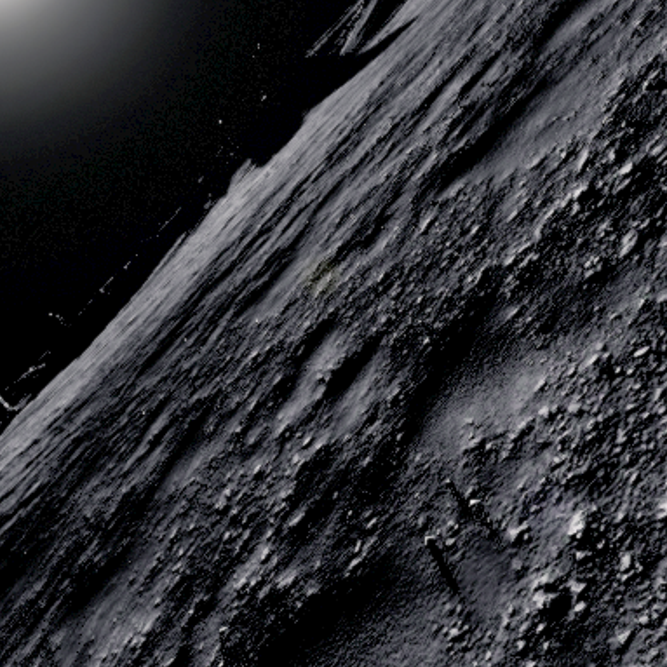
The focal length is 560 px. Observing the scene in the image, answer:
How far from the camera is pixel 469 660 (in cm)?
191

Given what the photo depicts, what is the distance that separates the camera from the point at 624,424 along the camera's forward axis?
1.98m

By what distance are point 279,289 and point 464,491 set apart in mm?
5236

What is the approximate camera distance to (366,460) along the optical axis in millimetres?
3314

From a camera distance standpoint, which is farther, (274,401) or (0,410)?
(0,410)

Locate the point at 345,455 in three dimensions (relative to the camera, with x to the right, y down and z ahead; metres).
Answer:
(0.09, 0.79, 3.55)

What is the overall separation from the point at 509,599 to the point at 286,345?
408 cm

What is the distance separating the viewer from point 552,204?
3.35 meters

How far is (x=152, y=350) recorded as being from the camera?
12.2m

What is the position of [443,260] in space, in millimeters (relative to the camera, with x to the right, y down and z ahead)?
(831, -533, 4101)

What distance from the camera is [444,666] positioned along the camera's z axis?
1985 mm

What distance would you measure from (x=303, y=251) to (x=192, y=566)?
4.43m

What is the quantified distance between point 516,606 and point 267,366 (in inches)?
166

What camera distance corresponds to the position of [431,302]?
3864 mm

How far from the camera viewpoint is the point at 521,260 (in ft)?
10.7

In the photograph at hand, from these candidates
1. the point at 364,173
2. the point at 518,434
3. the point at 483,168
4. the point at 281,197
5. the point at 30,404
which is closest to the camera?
the point at 518,434

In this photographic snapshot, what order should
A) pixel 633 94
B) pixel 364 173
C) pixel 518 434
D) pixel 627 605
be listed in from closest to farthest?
pixel 627 605 → pixel 518 434 → pixel 633 94 → pixel 364 173

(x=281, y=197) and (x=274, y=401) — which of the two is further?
(x=281, y=197)

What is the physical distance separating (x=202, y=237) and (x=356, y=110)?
36.1ft

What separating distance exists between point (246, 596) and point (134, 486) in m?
3.97

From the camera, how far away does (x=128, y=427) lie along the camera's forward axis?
372 inches

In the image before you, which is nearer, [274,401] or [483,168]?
[483,168]

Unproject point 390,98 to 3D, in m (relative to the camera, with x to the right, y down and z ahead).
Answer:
(1.05, -3.98, 9.81)
